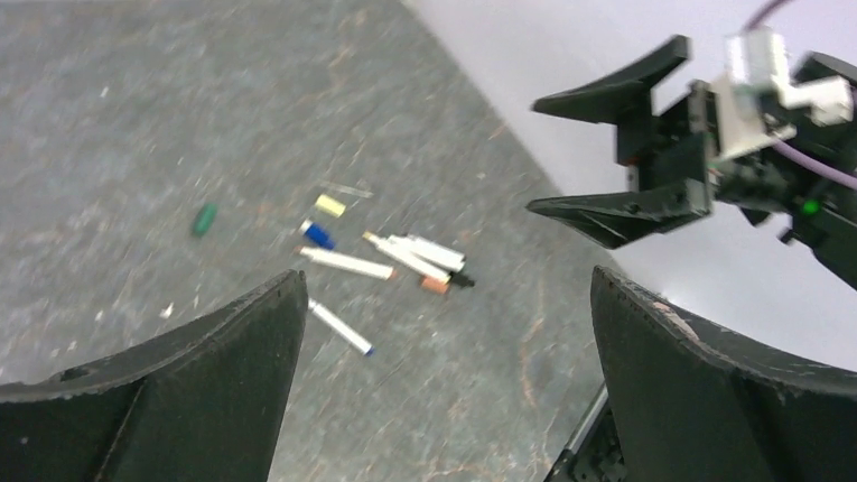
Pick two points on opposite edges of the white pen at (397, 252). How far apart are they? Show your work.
Real size ≈ 11.2 cm
Endpoints: (364, 233), (448, 281)
Size in the image = sqrt((448 - 364)^2 + (281 - 233)^2) = 97 px
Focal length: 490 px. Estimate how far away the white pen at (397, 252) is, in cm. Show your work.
Distance = focal length * real size / size in the image = 490 * 11.2 / 97 = 56.6 cm
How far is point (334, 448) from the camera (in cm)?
41.5
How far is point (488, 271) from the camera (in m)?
0.63
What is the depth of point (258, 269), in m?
0.46
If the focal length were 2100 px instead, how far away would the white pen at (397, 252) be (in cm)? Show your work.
Distance = focal length * real size / size in the image = 2100 * 11.2 / 97 = 242.5 cm
